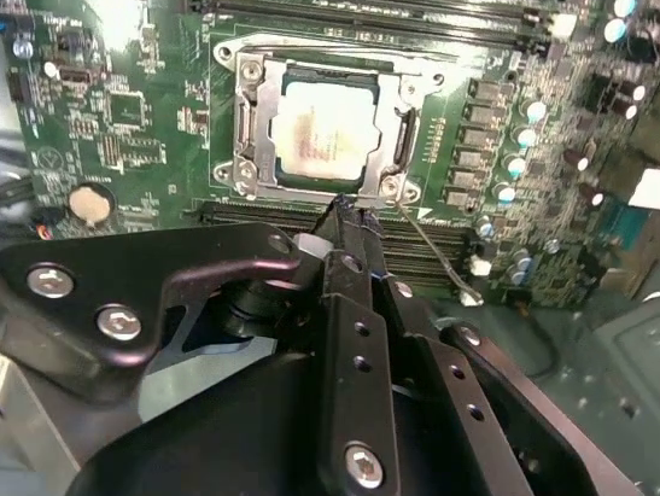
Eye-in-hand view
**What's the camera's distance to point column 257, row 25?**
7.9 inches

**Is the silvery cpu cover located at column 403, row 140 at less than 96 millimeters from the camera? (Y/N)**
N

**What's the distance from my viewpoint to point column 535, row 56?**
8.2 inches

